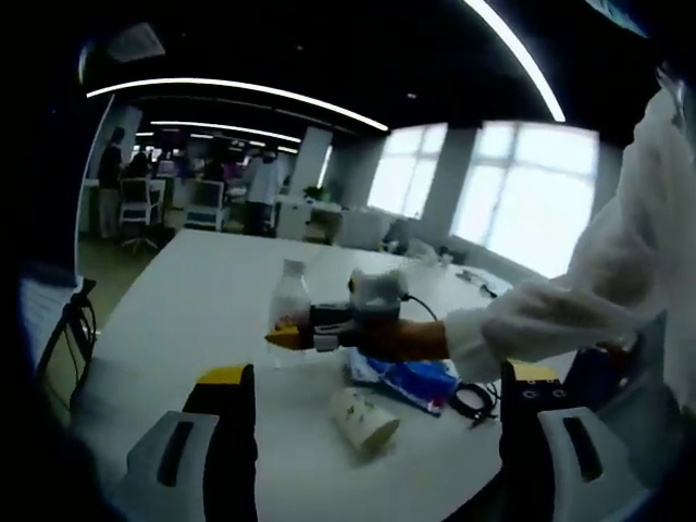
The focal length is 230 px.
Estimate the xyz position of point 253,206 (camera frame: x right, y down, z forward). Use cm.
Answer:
(-145.7, -77.4, 254.3)

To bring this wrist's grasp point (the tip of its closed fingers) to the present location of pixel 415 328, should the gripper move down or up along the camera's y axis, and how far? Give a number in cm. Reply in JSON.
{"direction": "down", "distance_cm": 3.5}

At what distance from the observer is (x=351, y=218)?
7.439 ft

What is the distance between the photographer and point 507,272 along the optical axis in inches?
91.11

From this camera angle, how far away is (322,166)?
5.48m

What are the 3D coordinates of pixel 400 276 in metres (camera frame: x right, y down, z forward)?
(0.039, 0.011, 0.298)

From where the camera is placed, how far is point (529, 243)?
213.0 centimetres

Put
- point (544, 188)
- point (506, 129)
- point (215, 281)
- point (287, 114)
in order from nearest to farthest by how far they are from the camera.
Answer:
1. point (215, 281)
2. point (544, 188)
3. point (506, 129)
4. point (287, 114)

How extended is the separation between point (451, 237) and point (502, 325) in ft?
9.66

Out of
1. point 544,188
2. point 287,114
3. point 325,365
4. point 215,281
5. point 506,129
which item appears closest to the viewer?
point 325,365

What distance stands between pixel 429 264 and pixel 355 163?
4.83 metres

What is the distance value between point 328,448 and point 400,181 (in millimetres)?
4282

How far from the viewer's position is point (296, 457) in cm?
20.3

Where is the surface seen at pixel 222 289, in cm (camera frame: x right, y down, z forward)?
(-38.4, 5.6, 50.6)

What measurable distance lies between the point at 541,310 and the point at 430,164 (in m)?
3.77

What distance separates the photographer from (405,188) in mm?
3940

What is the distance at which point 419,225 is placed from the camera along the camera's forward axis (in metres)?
2.86

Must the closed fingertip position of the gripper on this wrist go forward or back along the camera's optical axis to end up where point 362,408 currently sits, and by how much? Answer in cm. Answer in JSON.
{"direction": "forward", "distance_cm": 13.2}

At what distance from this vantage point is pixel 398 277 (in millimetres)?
296

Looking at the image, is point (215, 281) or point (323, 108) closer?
point (215, 281)

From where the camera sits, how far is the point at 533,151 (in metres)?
2.02

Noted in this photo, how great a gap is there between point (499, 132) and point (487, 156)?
0.42 meters

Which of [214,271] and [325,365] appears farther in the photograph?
[214,271]

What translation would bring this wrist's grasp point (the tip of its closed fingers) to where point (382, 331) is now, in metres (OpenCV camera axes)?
(0.019, 0.036, 0.183)

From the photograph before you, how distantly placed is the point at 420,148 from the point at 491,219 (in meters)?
1.98

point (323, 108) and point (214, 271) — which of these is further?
point (323, 108)

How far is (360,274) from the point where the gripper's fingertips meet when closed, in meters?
0.19
